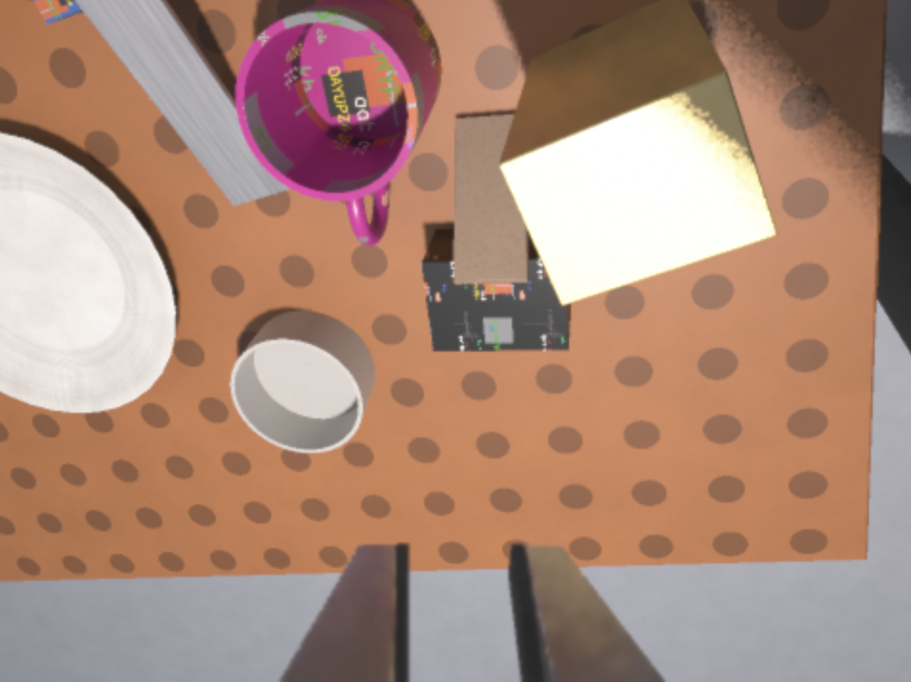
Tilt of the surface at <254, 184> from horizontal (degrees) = 22
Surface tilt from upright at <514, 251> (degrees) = 53
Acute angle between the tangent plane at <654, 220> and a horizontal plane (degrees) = 0
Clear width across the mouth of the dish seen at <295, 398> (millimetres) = 89
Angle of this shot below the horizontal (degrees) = 58
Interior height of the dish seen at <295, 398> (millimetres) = 36
